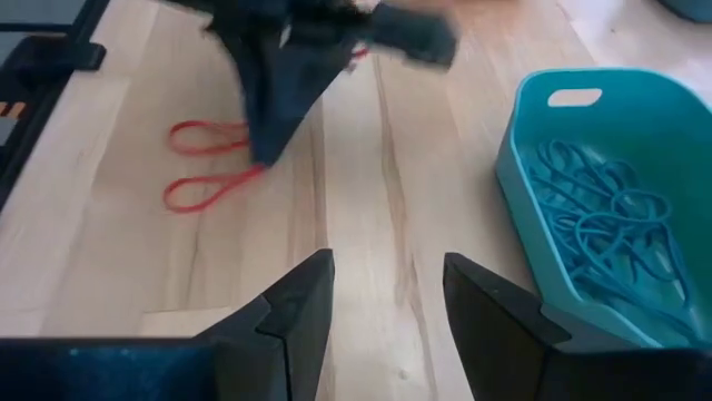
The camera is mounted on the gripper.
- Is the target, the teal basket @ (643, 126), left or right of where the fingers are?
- right
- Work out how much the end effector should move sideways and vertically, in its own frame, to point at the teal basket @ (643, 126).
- right: 6.5 in, up: 0.9 in
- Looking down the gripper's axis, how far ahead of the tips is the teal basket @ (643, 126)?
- 4.9 in
